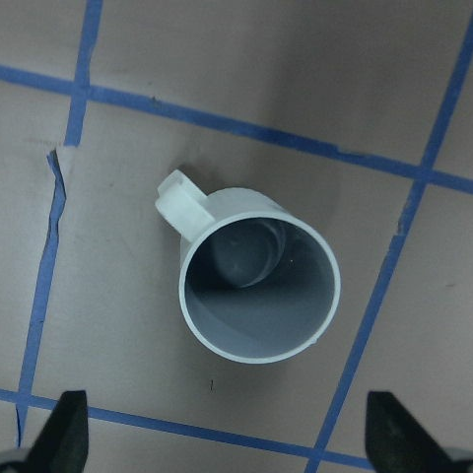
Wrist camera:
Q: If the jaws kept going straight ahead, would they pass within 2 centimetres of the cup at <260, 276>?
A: no
